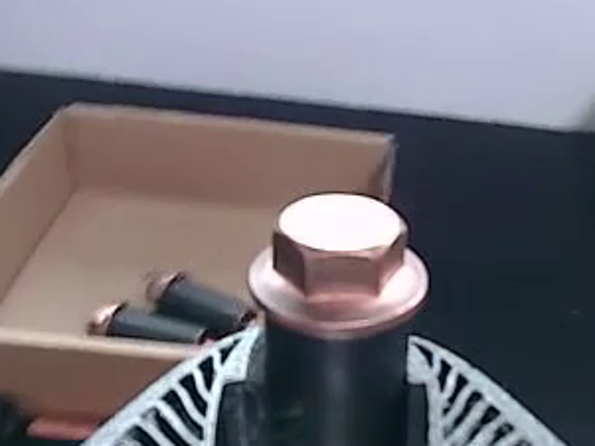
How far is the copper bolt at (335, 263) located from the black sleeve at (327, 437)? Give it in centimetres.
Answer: 2.6 cm
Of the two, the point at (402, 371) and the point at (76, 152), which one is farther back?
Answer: the point at (76, 152)
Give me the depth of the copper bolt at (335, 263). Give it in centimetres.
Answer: 10.9 cm
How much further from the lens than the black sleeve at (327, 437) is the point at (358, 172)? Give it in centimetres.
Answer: 30.4 cm
